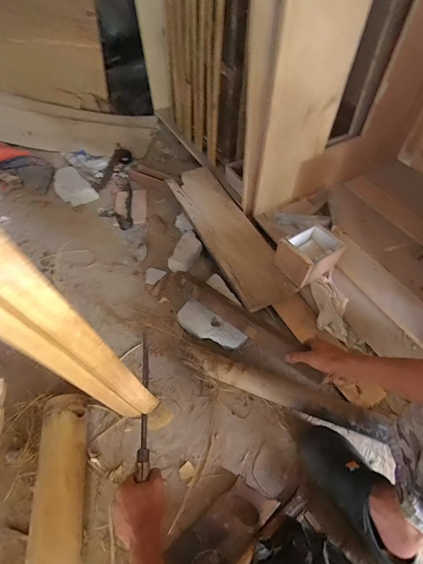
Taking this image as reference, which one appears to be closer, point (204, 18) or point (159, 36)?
point (204, 18)

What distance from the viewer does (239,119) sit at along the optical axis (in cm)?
103.2

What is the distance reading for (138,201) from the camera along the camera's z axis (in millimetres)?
1241

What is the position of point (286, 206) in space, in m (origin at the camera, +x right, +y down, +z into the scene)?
(0.282, -0.285, 1.102)

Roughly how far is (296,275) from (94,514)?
77.9cm

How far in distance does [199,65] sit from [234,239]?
0.629m

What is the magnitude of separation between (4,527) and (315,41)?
131.7 cm

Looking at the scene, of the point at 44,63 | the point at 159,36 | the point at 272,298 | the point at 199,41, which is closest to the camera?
the point at 272,298

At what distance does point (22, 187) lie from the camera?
4.392ft

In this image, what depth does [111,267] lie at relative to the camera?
1.037m

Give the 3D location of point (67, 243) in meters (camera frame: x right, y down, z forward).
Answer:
(-0.546, -0.146, 1.115)

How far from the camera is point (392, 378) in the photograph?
46.8cm

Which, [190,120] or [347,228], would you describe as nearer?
[347,228]

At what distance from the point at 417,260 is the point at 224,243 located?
610 mm

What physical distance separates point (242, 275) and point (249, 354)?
24.0 cm

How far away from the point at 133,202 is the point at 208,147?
380mm

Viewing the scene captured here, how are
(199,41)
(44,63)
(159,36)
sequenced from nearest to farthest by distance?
(199,41), (159,36), (44,63)

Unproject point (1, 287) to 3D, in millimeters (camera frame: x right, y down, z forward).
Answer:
(-167, 4, 234)

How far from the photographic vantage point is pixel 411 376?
1.439 feet

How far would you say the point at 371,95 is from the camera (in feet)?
3.366

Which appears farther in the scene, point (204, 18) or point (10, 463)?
point (204, 18)

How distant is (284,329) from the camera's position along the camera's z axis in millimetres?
866

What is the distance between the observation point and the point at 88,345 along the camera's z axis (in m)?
0.346
